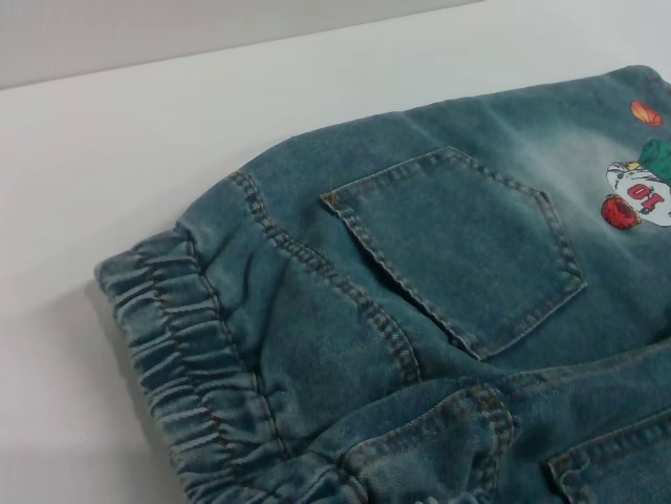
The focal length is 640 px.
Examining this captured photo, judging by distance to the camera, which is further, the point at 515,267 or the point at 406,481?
the point at 515,267

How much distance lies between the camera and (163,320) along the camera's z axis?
294 mm

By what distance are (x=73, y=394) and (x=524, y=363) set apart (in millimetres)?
230

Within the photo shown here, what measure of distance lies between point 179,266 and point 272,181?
0.292ft

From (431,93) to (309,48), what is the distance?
0.324ft

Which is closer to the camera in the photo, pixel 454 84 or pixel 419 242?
pixel 419 242

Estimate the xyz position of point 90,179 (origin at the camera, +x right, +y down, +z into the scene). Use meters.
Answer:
(-0.132, -0.042, 0.355)

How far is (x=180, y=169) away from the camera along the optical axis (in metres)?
0.377

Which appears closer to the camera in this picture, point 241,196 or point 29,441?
point 29,441

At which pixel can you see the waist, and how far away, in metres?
(179, 368), 0.289 metres

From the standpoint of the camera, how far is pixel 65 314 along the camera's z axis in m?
0.306

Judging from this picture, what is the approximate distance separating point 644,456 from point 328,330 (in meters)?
0.176

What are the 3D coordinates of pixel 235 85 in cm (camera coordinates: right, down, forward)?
(-6.4, -11.5, 43.4)

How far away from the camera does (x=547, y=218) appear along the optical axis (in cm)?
43.0

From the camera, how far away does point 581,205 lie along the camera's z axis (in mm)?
452

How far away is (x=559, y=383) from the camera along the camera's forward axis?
1.060 ft

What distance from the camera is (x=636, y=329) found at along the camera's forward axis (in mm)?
394

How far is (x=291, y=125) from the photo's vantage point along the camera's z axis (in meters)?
0.426
